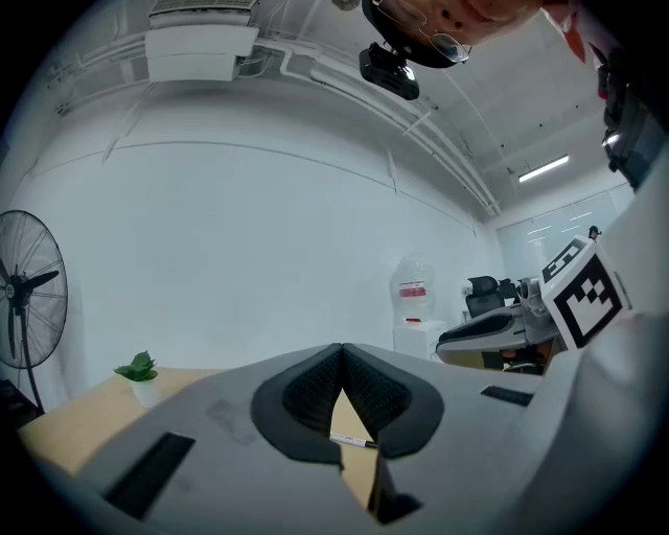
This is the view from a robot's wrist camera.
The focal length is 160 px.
The camera is separated from the surface at (377, 288) by 109.0 centimetres.
The camera is separated from the surface at (406, 135) by 136.8 centimetres.
The camera is separated from the surface at (291, 147) by 100.0 centimetres.
The camera is separated from the surface at (193, 232) by 62.9 centimetres.
The camera is separated from the surface at (467, 233) by 231.7 centimetres.
The camera is separated from the surface at (471, 328) by 15.3 centimetres.
The segment joining the surface at (377, 288) and the surface at (291, 147) has a length of 123.4 centimetres.
